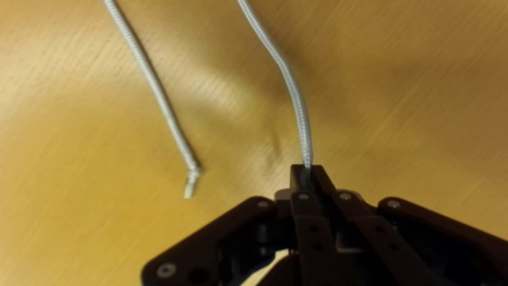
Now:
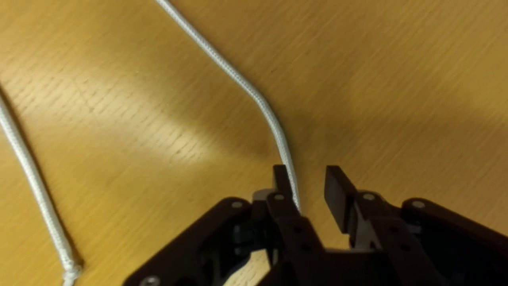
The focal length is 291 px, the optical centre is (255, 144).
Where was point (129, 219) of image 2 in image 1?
[234, 130]
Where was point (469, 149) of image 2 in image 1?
out of view
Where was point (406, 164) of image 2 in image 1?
[480, 73]
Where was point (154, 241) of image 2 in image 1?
[254, 148]
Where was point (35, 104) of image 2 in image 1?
[155, 35]
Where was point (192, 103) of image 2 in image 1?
[282, 26]
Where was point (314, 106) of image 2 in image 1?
[393, 21]
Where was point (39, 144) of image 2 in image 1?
[161, 70]
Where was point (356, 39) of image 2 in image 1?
out of view
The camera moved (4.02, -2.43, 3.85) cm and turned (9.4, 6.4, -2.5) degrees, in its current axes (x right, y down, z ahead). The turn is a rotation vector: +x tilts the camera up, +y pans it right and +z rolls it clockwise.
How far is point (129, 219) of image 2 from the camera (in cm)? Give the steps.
Match in image 1: (234, 130)
Lens distortion: small
With the camera's turn undone = (234, 130) rotated by (-9.4, -6.4, 2.5) degrees = (200, 176)
Parallax in x = 200 - 129 = 71 px
Pixels from centre = 200 - 255 = -55 px
Depth = (focal length * move right - pixels from centre * move ahead) / parallax = (291 * 4.02 - (-55) * 3.85) / 71 = (1169.82 - (-211.75)) / 71 = 1381.57 / 71 = 19.5 cm
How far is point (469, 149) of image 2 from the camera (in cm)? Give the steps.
Match in image 1: out of view, so can't triangulate
Depth by eye ~ 22.2 cm
